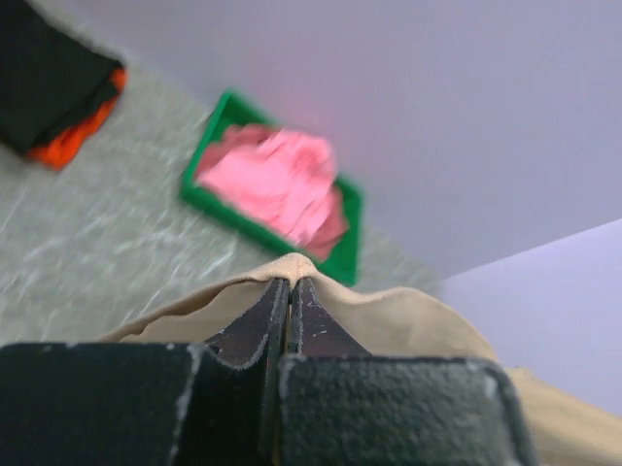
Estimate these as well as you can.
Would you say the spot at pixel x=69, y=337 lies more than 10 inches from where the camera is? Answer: Yes
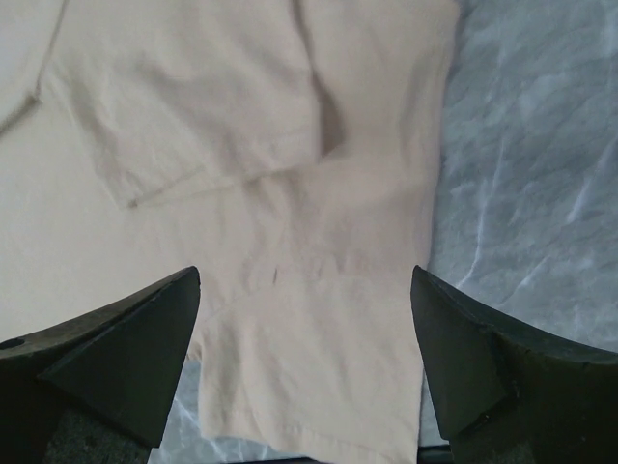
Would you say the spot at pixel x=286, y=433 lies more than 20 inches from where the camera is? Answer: No
